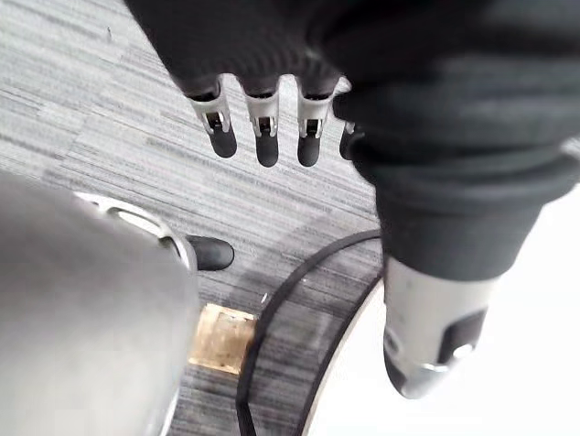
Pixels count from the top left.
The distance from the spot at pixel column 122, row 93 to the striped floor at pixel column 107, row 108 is 1.6 in.
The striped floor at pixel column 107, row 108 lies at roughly 21.3 in from the camera.
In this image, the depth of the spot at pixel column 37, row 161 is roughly 19.8 in.
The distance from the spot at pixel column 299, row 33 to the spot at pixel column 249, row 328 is 20.7 in.
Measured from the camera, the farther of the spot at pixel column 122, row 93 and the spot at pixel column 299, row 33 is the spot at pixel column 122, row 93.
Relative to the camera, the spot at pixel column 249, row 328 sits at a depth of 20.5 in.
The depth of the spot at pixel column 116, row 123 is 21.3 in.
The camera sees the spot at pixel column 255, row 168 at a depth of 22.6 in.
